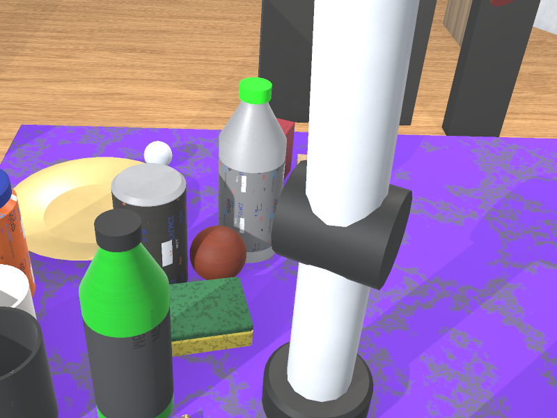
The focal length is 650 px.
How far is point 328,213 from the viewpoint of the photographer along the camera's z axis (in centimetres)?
39.3

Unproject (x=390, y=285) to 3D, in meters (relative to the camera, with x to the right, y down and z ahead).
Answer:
(0.115, 0.079, 0.666)

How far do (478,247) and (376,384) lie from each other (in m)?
0.243

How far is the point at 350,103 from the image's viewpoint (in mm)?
336

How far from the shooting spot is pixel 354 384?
1.690 feet

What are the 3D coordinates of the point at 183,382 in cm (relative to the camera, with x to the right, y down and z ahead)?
(-8.1, 14.7, 54.9)

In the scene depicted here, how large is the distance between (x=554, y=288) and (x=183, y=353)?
1.288 ft

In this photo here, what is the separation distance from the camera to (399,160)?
0.870 meters

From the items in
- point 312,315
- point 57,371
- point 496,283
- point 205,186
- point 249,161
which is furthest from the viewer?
point 205,186

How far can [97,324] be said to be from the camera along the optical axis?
436mm

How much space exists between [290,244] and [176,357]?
21.3cm

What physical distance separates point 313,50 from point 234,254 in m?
0.319

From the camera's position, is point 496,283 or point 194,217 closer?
point 496,283

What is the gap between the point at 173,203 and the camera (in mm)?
562

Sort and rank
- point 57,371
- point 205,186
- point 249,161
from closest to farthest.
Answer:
point 57,371 < point 249,161 < point 205,186

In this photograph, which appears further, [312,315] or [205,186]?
[205,186]

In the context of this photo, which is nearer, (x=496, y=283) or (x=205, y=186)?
(x=496, y=283)

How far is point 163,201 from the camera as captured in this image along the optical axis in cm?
55.6

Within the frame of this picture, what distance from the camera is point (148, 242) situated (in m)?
0.575

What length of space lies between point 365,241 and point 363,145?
66mm

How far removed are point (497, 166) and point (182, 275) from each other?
1.573 ft

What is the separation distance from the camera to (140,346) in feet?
1.473

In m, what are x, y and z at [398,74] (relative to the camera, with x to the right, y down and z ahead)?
(0.062, -0.069, 0.331)
